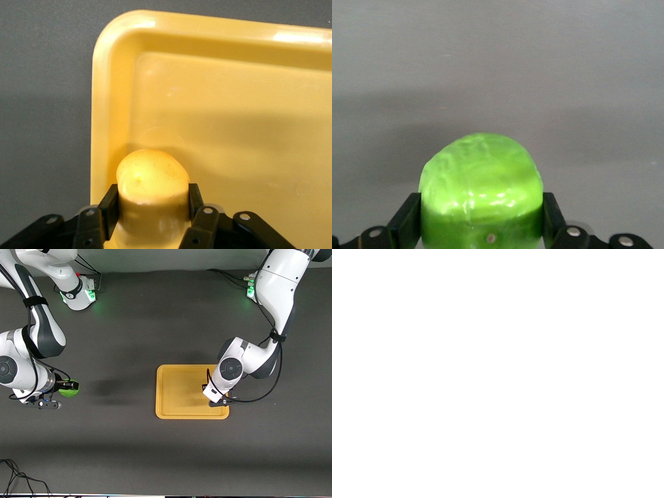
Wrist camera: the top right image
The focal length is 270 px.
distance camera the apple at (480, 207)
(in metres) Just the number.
0.126

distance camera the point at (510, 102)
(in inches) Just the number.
12.6

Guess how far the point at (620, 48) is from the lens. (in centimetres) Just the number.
30.6

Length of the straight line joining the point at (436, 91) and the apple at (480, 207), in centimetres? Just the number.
21.1

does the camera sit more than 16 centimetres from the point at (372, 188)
yes

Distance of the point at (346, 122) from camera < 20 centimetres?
no

